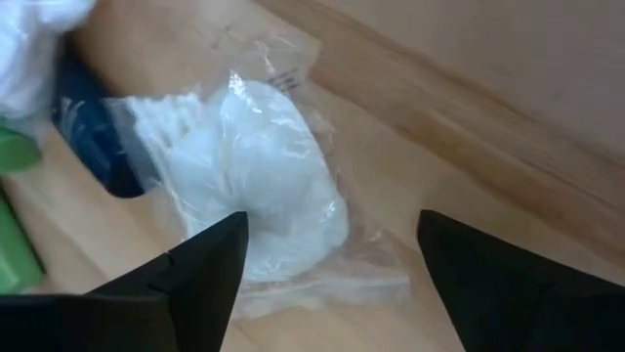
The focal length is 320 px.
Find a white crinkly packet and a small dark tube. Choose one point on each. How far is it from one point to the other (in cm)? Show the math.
White crinkly packet: pixel (264, 186), depth ≈ 12.3 cm
Small dark tube: pixel (93, 137), depth ≈ 13.9 cm
Gap in the image plane ≈ 8.1 cm
Depth gap = 13.9 − 12.3 = 1.6 cm
Distance = √(gap in the image plane² + depth gap²) = √(8.1² + 1.6²) = 8.3 cm
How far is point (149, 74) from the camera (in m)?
0.143
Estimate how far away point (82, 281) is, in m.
0.199
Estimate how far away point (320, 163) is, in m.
0.117
